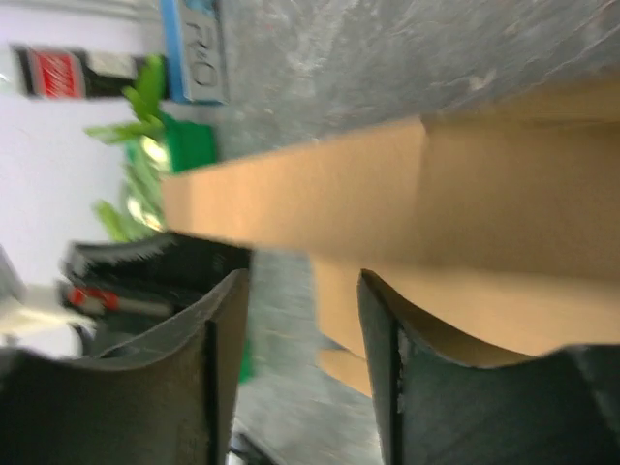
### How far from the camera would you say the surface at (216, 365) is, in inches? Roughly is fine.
4 inches

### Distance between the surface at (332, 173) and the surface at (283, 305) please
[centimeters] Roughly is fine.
32 centimeters

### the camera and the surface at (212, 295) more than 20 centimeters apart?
no

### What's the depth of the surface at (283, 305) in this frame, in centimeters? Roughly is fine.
40 centimeters

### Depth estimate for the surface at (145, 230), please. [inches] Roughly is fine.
19 inches

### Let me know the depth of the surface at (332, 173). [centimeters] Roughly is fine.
10 centimeters

